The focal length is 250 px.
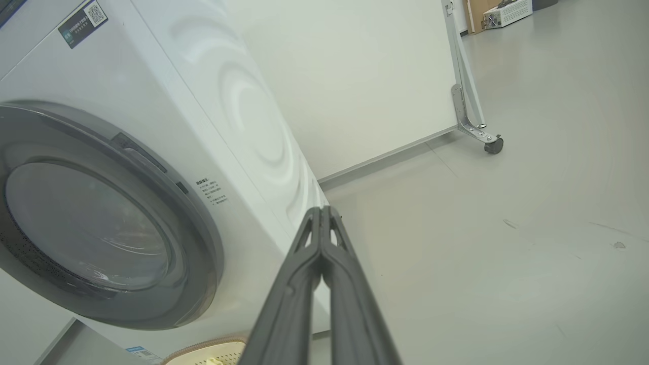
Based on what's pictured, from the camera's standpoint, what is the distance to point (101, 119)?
32.3 centimetres

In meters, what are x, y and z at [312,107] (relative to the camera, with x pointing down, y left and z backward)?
(-0.283, 0.043, -0.948)

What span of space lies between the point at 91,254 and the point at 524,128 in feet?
4.39

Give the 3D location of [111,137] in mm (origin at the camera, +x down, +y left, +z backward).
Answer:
(-59, 274, -318)

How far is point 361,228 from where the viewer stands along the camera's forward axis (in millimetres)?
850

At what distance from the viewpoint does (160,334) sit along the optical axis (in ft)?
1.92

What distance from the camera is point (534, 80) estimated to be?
117.3cm

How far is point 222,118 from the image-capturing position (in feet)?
1.32

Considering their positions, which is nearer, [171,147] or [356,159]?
[171,147]

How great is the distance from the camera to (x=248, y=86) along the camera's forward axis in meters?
0.55

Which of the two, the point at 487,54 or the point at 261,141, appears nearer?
the point at 261,141

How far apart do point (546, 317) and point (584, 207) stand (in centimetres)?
30.8

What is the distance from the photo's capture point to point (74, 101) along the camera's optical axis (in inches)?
12.22

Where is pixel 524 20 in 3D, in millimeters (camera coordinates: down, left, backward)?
(-1422, -1759, -2120)

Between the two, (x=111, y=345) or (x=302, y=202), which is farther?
(x=111, y=345)

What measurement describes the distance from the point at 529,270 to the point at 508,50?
5.889 ft

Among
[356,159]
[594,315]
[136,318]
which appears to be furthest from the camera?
[356,159]

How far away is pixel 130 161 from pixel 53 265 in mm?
389

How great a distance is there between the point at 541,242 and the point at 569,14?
2.28 m

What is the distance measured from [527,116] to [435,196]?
1.761ft

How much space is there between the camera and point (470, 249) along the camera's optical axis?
0.61 metres

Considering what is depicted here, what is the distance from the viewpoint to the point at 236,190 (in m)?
0.38

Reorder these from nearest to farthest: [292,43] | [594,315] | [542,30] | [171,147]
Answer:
[171,147]
[594,315]
[292,43]
[542,30]
